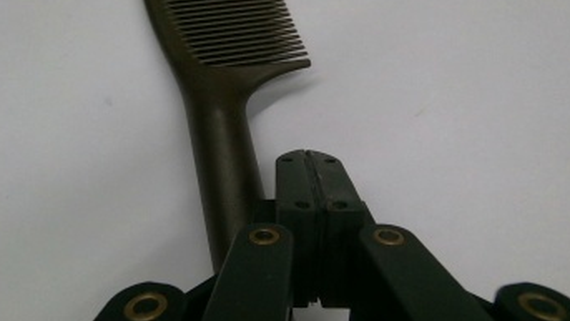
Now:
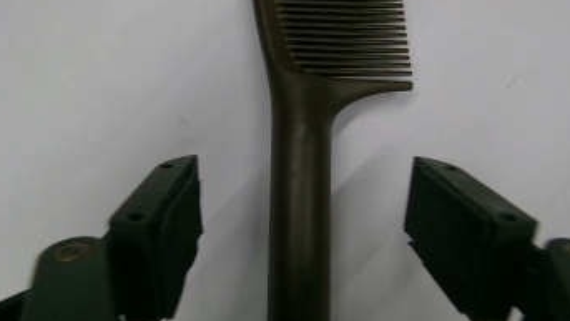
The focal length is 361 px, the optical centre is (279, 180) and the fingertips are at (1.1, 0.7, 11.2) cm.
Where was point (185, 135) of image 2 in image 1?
[112, 115]
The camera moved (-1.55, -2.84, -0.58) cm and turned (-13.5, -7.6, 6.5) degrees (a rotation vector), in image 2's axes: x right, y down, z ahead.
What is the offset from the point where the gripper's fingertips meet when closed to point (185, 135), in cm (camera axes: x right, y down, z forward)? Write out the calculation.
Same point in image 1: (112, 115)
Lens distortion: small
Corrected for the turn = (112, 115) rotated by (13.5, 7.6, -6.5) degrees = (147, 45)
Parallax in y = 45 - 135 = -90 px
Pixels from centre = 45 - 180 = -135 px
Depth = (focal length · move down - pixels from centre · move ahead) / parallax = (361 · (-2.84) - (-135) · (-0.58)) / (-90) = (-1025.24 - 78.3) / (-90) = -1103.54 / (-90) = 12.3 cm
Right of the camera = (x - centre x) · depth / focal length = (185 - 279) · 12.3 / 361 = -3.2 cm
Down from the camera = (y - centre y) · depth / focal length = (135 - 180) · 12.3 / 361 = -1.5 cm
From the fingertips = (right, down, depth) - fingertips = (-3.2, -1.5, 12.3) - (1.1, 0.7, 11.2) = (-4.3, -2.2, 1.1) cm
Between the fingers? no
